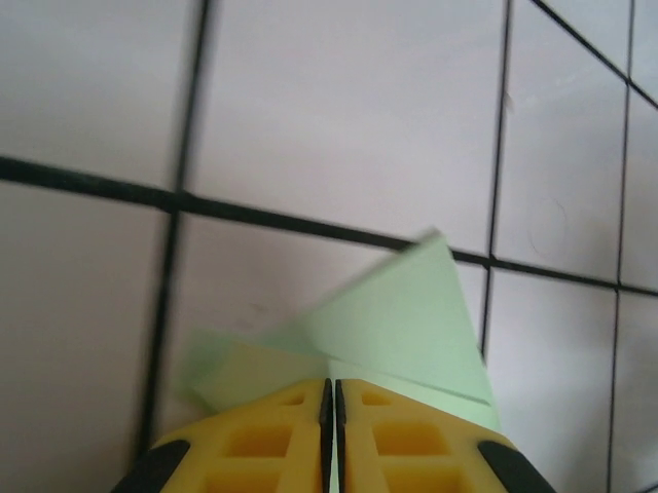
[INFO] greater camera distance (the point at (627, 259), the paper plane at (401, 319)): point at (627, 259)
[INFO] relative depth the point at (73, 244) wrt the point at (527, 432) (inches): -3.0
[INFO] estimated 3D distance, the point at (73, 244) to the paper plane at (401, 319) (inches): 3.1
